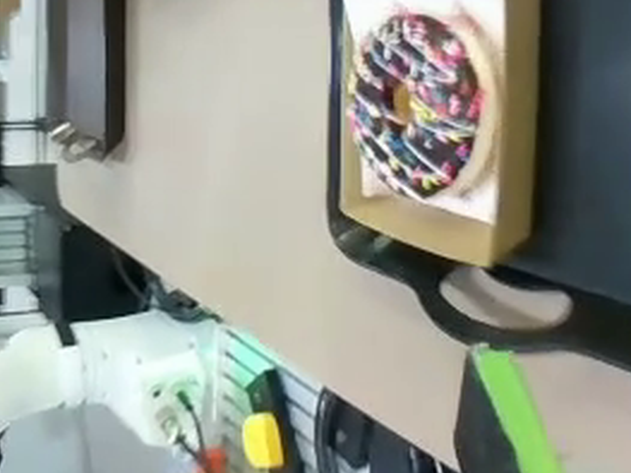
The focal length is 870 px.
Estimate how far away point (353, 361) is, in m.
0.556
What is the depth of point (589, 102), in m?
0.361
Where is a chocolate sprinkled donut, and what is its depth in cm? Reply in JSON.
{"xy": [418, 94], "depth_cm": 41.5}
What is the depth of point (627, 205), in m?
0.341
